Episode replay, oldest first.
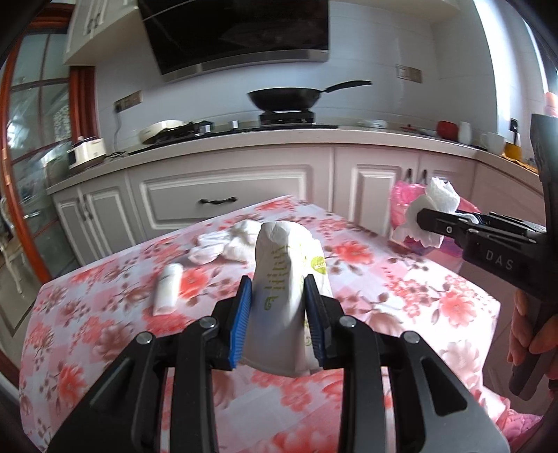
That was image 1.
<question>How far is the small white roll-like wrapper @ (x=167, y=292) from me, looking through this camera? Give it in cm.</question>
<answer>About 27.6 cm.</answer>
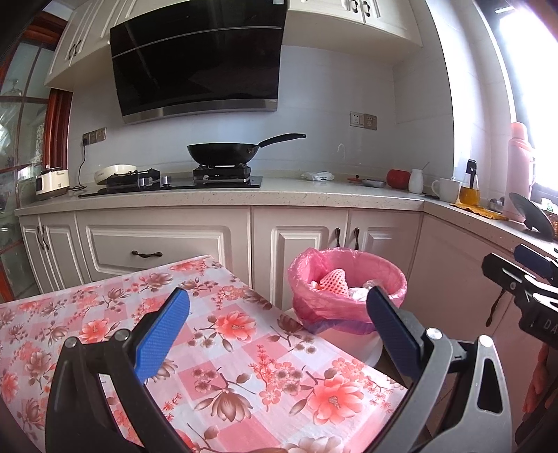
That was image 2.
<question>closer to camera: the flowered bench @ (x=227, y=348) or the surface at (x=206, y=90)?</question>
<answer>The flowered bench @ (x=227, y=348).</answer>
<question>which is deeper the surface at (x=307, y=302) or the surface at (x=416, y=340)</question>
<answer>The surface at (x=307, y=302).</answer>
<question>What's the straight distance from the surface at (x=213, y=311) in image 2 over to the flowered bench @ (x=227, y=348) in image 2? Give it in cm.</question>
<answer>About 10.8 cm.</answer>
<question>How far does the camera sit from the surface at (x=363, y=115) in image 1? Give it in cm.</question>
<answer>About 100.7 cm.</answer>
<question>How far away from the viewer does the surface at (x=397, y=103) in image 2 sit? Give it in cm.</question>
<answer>About 101.7 cm.</answer>
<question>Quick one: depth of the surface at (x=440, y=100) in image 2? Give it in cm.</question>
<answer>About 64.8 cm.</answer>
